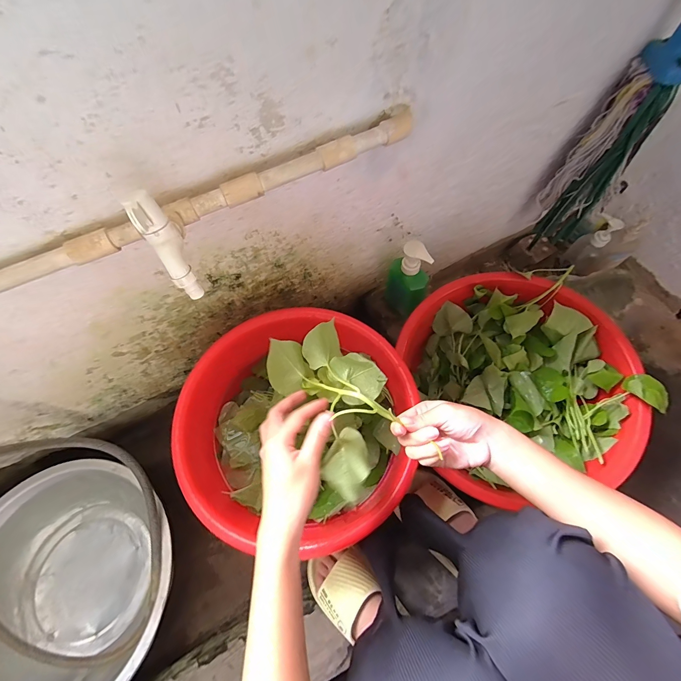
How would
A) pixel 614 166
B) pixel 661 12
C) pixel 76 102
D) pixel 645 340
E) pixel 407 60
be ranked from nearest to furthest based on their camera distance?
pixel 76 102, pixel 407 60, pixel 661 12, pixel 614 166, pixel 645 340

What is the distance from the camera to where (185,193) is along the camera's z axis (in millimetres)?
367

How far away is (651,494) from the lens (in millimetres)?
700

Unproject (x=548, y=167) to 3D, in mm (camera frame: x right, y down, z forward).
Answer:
(442, -368, 680)

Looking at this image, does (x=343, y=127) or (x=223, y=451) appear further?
(x=223, y=451)

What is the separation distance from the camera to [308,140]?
1.263ft

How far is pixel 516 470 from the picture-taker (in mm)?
317

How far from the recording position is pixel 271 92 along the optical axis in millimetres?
324

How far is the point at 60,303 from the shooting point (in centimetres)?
42.1

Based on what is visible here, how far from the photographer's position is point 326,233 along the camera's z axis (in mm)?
540

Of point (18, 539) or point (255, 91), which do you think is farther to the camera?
point (18, 539)

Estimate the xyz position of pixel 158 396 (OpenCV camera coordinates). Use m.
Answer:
(-0.424, 0.131, 0.747)

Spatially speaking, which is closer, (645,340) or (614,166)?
(614,166)

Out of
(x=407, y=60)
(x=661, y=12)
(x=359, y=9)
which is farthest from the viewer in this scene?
(x=661, y=12)

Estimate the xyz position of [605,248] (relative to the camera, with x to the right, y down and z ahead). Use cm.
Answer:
(66.5, -23.1, 80.4)

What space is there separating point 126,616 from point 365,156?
934 millimetres

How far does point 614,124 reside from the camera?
21.18 inches

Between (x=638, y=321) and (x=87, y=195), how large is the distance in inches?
46.68

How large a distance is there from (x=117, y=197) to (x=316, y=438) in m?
0.32

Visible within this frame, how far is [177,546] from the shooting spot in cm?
69.8

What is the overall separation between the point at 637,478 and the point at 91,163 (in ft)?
3.59

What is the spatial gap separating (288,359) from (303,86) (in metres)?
0.29

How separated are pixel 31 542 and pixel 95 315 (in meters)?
0.60
